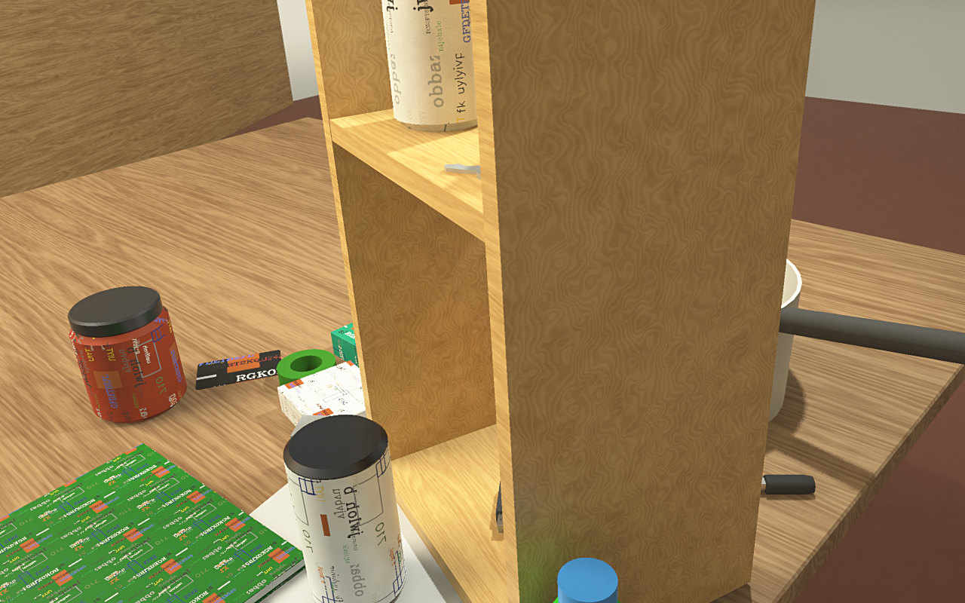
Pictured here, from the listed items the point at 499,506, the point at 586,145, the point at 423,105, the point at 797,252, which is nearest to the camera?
the point at 586,145

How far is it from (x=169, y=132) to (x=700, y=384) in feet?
14.24

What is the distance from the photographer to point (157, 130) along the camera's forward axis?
4222mm

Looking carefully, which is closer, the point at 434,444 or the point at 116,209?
the point at 434,444

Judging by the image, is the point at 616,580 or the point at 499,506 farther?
the point at 499,506

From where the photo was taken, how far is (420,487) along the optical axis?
640 millimetres

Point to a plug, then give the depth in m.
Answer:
(788, 485), 0.625 m

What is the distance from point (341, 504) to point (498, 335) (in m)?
0.18

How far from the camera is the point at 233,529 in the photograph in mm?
616

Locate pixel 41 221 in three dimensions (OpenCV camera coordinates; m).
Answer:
(-0.709, -0.128, 1.322)

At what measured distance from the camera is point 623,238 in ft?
1.27

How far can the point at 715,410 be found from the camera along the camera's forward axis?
0.47 meters

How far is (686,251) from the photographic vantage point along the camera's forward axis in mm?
411

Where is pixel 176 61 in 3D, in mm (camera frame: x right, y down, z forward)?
(-1609, -1263, 4322)

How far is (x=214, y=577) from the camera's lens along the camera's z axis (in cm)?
57.2

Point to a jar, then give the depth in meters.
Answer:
[127, 353], 0.743 meters

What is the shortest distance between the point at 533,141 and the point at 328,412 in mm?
436

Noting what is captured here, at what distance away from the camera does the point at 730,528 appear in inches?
20.42

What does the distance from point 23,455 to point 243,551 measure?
0.28 metres
